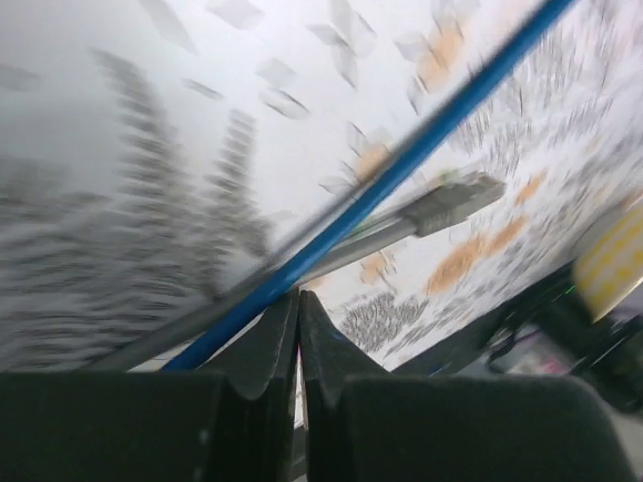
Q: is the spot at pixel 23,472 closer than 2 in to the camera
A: Yes.
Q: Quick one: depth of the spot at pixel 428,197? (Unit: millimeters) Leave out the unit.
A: 160
